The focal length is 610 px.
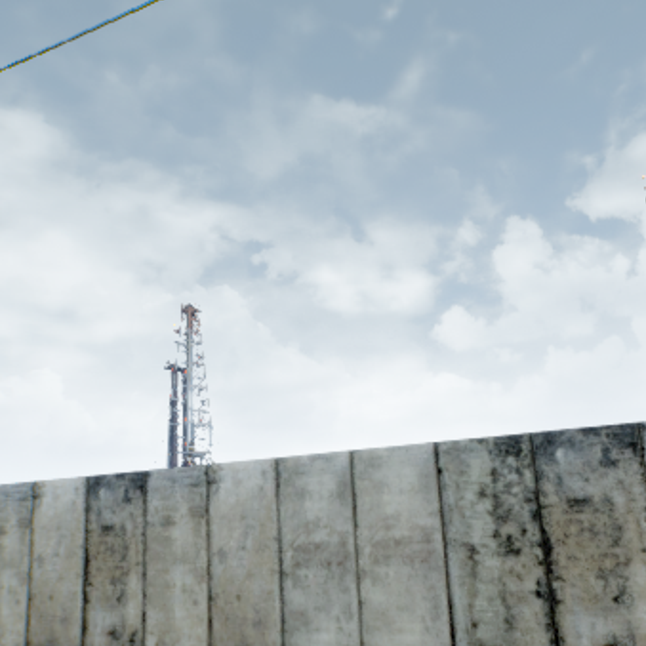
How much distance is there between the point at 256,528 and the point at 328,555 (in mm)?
1217

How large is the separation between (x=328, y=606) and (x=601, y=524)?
12.2 ft

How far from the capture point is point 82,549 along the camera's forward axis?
10.2 metres

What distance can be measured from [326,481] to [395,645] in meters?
2.26

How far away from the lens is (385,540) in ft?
25.6

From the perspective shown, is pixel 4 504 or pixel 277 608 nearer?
pixel 277 608

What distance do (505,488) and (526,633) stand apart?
5.46ft

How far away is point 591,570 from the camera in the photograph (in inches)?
257

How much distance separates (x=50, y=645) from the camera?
1011 cm

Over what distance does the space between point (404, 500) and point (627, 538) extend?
2.72 meters

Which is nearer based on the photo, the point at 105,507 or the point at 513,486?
the point at 513,486

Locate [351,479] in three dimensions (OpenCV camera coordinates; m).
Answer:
(0.43, 2.16, 8.22)

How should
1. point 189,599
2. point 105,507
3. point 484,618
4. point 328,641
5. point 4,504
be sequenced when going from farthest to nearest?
point 4,504, point 105,507, point 189,599, point 328,641, point 484,618

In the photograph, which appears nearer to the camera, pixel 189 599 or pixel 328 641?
pixel 328 641

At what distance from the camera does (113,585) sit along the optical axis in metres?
9.76

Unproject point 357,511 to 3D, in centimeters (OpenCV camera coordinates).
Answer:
(50, 256, 807)

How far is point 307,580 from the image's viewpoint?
8199 millimetres

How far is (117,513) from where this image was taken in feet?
32.9

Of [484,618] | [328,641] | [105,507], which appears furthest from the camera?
[105,507]

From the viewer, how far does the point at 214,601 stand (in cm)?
883

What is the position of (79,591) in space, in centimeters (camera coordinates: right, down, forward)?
(-386, 437, 1007)

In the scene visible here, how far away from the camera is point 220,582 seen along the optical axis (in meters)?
8.85

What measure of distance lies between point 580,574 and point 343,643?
10.5ft
